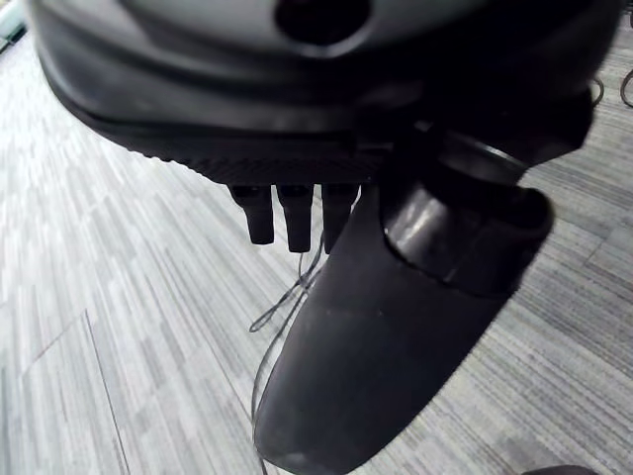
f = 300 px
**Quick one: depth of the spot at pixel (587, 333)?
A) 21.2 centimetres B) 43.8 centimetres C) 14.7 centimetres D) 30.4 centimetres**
B

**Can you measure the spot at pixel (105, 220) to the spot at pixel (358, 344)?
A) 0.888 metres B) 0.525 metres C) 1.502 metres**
C

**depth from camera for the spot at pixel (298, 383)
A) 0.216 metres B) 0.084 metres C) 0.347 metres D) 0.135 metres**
B

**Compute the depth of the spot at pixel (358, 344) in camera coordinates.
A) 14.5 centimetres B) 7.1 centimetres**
B

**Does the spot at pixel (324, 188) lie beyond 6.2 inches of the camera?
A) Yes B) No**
B

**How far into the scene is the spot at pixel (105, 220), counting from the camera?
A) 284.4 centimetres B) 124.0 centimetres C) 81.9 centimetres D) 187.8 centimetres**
B

